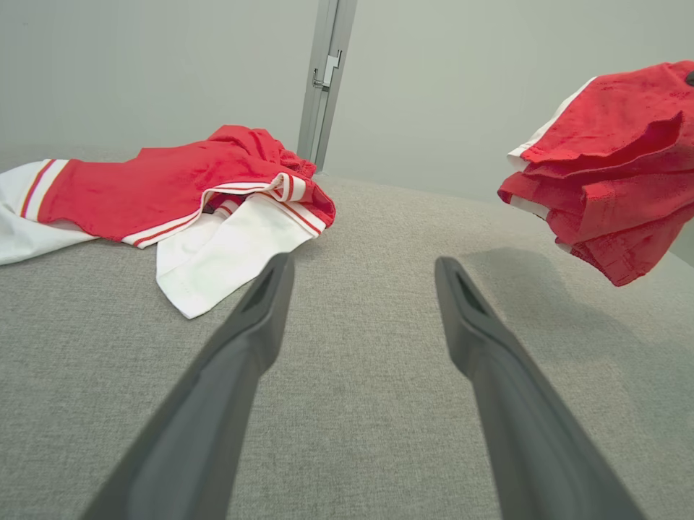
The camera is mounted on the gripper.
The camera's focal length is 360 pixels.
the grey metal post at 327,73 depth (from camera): 66.2 cm
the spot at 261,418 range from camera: 19.3 cm
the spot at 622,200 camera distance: 22.8 cm
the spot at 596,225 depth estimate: 24.0 cm
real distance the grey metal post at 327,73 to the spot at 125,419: 65.6 cm
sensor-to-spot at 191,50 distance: 60.5 cm
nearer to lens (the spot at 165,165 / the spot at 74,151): the spot at 165,165
